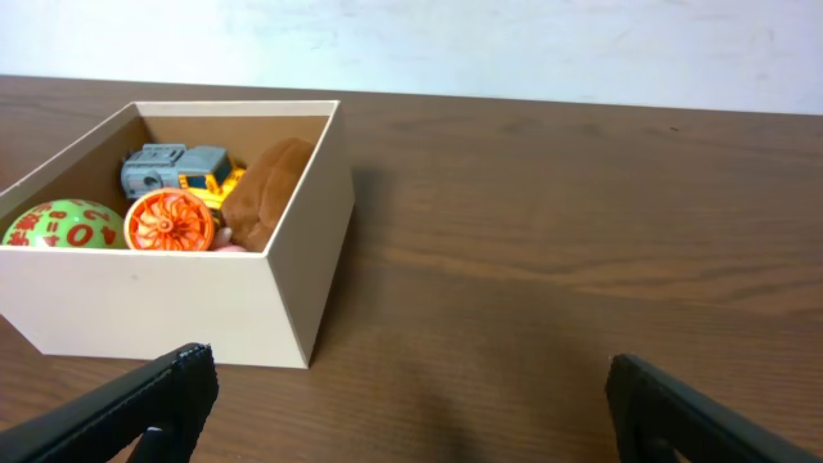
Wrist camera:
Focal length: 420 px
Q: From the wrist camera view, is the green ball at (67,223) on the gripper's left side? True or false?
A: True
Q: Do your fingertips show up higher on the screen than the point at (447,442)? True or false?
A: True.
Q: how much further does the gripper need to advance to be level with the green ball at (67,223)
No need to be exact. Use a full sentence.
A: The remaining forward travel before the fingers are even with the green ball at (67,223) is 15 centimeters.
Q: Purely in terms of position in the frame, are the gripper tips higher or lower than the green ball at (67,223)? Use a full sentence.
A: In the frame, the gripper tips appear lower than the green ball at (67,223).
